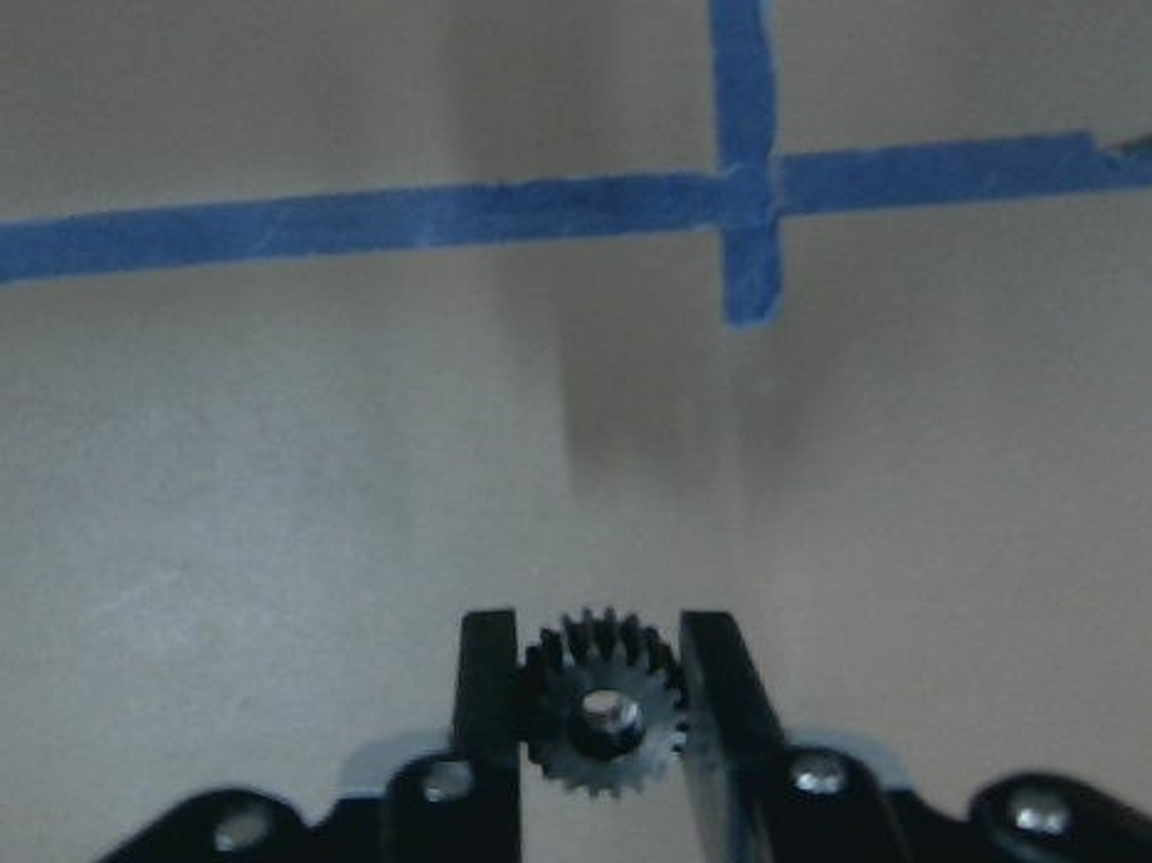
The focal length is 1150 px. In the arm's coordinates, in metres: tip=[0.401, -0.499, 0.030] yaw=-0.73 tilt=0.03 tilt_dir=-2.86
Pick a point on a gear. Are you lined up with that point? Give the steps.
Gear: at (603, 684)
Going straight down, the gripper lands at: (597, 684)
Offset right in the picture ~ -0.001 m
Offset up in the picture ~ 0.010 m
Picture right, in the arm's axes = (cos(yaw), sin(yaw)) = (cos(-0.73), sin(-0.73)) = (0.745, -0.667)
Picture up, in the arm's axes = (-sin(yaw), cos(yaw)) = (0.667, 0.745)
Move = offset right * picture right + offset up * picture up = -0.001 * (0.745, -0.667) + 0.010 * (0.667, 0.745) = (0.006, 0.008) m
Target = tip + move = (0.401, -0.499) + (0.006, 0.008) = (0.407, -0.491) m
Distance to move = sqrt(0.006**2 + 0.008**2) = 0.010 m
Lined up (within 0.02 m)? 0.010 < 0.02, so yes
